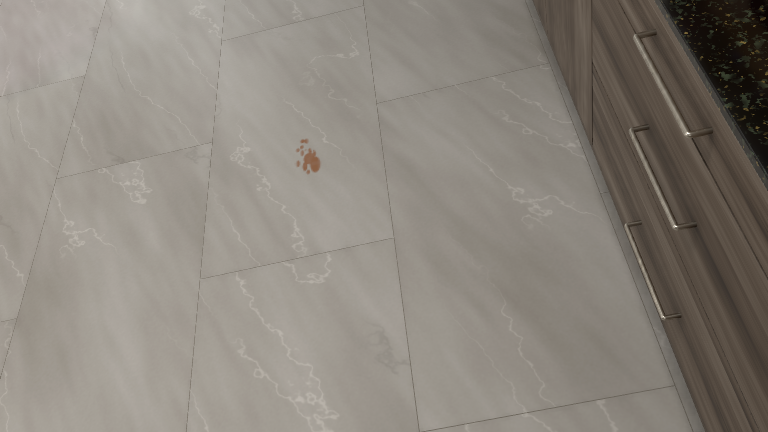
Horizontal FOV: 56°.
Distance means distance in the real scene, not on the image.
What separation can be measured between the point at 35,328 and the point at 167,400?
56.9cm

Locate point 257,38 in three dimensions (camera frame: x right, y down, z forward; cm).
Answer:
(-50.9, -71.4, 292.3)

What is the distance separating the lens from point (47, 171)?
8.797 feet

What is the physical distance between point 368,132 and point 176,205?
68.2 cm

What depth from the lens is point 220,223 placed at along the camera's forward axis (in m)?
2.315

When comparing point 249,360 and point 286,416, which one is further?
point 249,360

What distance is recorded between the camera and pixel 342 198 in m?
2.266

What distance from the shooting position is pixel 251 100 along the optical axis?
8.788 feet

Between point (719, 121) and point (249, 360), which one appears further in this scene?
point (249, 360)

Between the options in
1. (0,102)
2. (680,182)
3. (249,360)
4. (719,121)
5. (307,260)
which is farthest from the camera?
(0,102)

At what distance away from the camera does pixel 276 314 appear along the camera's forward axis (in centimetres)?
204.2

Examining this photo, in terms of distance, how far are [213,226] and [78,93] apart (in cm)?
109.1

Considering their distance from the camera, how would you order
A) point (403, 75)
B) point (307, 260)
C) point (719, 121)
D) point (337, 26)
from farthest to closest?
1. point (337, 26)
2. point (403, 75)
3. point (307, 260)
4. point (719, 121)

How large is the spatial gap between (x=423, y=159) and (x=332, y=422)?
2.907 feet

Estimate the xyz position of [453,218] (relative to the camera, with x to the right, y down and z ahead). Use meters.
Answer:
(0.202, 0.007, 2.118)

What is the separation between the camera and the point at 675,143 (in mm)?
1276

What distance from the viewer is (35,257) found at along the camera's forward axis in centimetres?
240.6

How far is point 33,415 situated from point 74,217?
0.732 metres

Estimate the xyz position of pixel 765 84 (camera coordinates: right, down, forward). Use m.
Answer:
(0.508, -0.175, 0.969)

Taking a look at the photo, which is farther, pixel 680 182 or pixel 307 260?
pixel 307 260

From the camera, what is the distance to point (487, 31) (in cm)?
262.7

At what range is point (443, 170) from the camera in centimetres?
224.6

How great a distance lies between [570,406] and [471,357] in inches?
10.54
